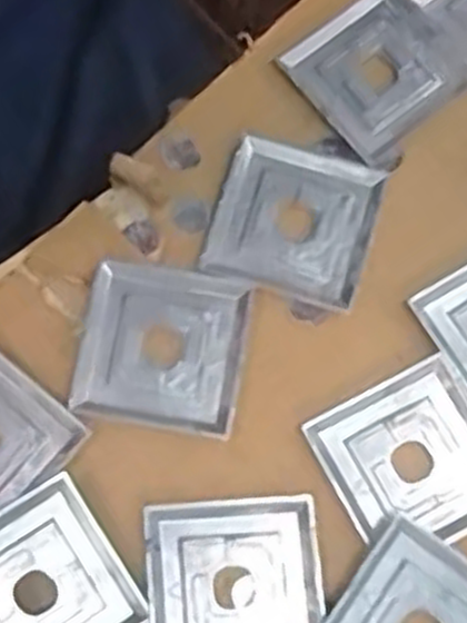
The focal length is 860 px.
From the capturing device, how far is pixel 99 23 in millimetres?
534

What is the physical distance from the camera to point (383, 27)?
21.24 inches

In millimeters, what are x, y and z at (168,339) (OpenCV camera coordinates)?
(-37, 16, 479)

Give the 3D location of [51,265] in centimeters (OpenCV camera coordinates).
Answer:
(-10.4, -2.6, 48.7)

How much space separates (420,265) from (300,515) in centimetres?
15.7

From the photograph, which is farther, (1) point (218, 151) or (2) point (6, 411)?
(1) point (218, 151)

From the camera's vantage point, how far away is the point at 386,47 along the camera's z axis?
53.8 cm

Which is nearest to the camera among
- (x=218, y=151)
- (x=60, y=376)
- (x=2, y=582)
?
(x=2, y=582)

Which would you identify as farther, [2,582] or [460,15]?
[460,15]

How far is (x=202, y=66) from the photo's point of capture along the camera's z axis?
0.543 meters

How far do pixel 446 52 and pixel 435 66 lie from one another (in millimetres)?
11

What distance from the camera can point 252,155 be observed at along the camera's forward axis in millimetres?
516

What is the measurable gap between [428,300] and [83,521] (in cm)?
22.6

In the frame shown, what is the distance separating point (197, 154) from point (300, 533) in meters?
0.226

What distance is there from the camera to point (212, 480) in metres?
0.461

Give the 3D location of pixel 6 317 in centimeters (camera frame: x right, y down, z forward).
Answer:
(-12.8, 0.3, 47.4)

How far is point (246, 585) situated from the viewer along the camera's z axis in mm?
445

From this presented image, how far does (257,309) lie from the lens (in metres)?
0.488

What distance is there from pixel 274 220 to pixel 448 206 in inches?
3.98

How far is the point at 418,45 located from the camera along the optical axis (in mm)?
541

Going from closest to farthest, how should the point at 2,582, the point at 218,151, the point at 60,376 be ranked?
the point at 2,582, the point at 60,376, the point at 218,151

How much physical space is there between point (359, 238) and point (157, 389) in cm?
14.6

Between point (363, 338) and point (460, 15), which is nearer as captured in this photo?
point (363, 338)
